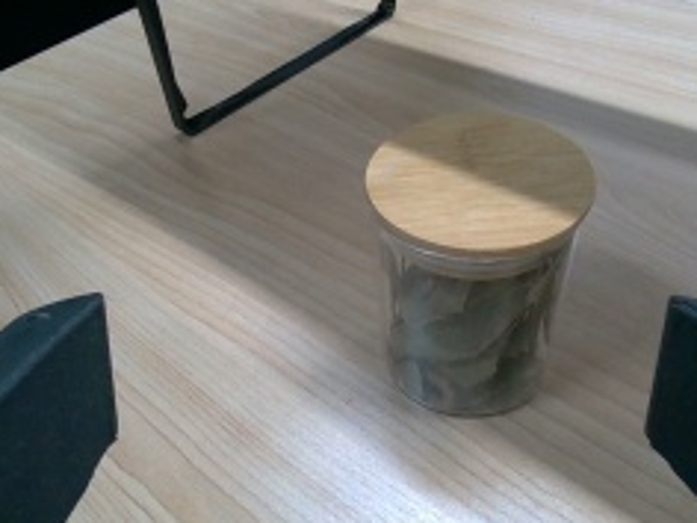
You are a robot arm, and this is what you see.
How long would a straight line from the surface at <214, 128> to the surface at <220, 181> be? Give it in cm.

5.7 centimetres

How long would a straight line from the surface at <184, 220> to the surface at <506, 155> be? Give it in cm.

18.5 centimetres

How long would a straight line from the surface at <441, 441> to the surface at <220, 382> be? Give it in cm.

8.9 centimetres

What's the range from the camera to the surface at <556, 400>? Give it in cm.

23.4 centimetres

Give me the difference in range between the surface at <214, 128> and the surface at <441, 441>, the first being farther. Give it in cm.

16.6 centimetres

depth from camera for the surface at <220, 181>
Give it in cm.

35.0 centimetres

